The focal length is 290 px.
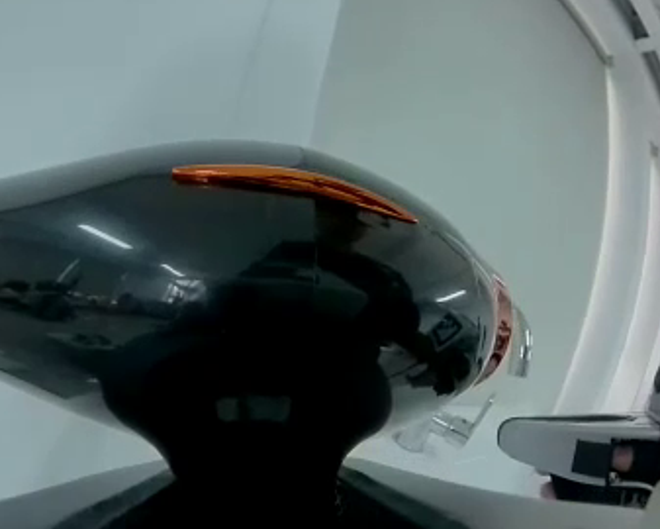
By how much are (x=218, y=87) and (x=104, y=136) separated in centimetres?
14.3

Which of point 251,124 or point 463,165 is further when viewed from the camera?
point 463,165

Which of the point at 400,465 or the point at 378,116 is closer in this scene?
the point at 400,465

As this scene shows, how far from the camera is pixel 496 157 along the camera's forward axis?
0.758 m

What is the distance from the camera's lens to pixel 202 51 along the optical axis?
0.999 feet

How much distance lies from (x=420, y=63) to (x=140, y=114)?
61.4cm

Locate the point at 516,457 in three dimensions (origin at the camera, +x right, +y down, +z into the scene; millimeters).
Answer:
(390, 355, 490)

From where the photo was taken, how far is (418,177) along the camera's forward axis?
0.644 meters

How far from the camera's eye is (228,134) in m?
0.325

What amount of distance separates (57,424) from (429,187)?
0.758 metres

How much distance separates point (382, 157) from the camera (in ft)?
1.975

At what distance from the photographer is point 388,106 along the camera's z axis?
602 millimetres

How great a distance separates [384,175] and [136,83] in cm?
45.9

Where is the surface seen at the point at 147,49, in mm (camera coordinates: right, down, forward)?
(-194, -265, 275)

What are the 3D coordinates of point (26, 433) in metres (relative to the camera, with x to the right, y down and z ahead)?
(-0.307, 0.169, 0.169)

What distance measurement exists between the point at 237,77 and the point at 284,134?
90 millimetres

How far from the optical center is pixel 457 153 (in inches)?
27.34

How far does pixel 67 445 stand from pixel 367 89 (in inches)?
29.38

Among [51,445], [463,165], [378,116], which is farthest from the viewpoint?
[463,165]

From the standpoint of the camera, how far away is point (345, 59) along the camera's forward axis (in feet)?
1.820

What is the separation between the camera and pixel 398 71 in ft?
2.003

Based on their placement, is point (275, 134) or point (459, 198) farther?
point (459, 198)

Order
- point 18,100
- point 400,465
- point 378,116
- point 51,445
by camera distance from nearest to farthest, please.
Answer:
point 51,445 → point 18,100 → point 400,465 → point 378,116
